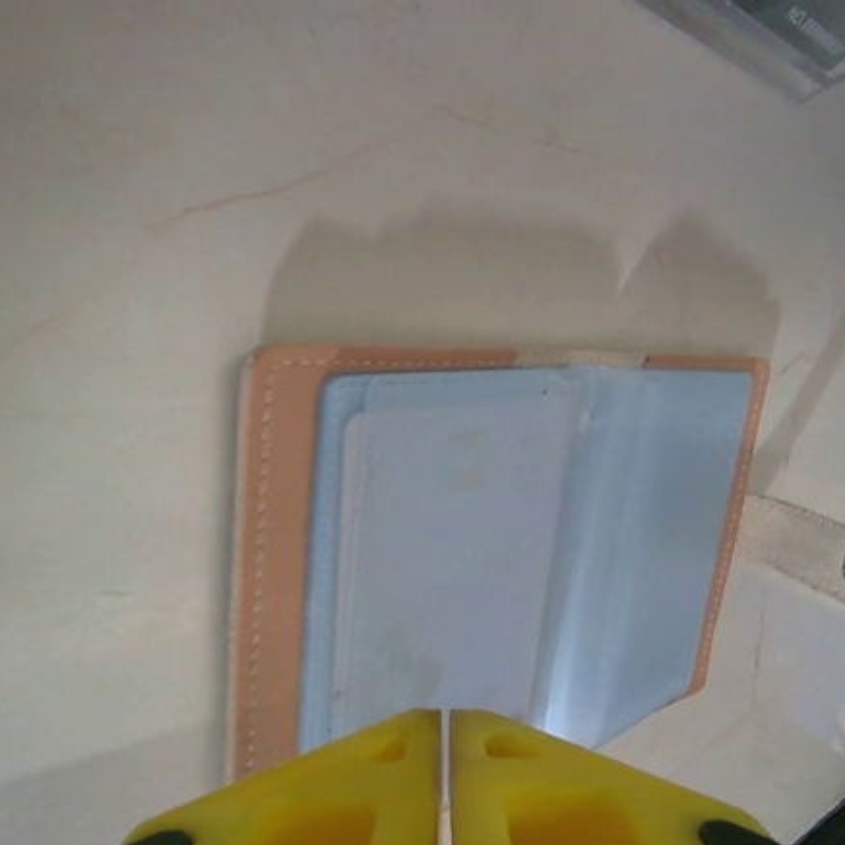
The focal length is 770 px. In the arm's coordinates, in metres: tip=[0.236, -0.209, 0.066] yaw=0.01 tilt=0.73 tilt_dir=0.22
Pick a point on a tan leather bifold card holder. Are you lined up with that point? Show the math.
Tan leather bifold card holder: at (477, 528)
Where the gripper would land if lowered straight down: (261, 610)
Gap right in the picture ≈ 0.044 m
Gap up in the picture ≈ 0.004 m
Picture right, in the arm's axes = (cos(yaw), sin(yaw)) = (cos(0.01), sin(0.01)) = (1.000, 0.010)
Picture up, in the arm's axes = (-sin(yaw), cos(yaw)) = (-0.010, 1.000)
Move = gap right × picture right + gap up × picture up = 0.044 × (1.000, 0.010) + 0.004 × (-0.010, 1.000) = (0.044, 0.004) m
Goal = tip + move = (0.236, -0.209) + (0.044, 0.004) = (0.280, -0.205) m
Length of the move = √(0.044² + 0.004²) = 0.044 m
Lined up (within 0.02 m)? 0.044 ≥ 0.02, so no
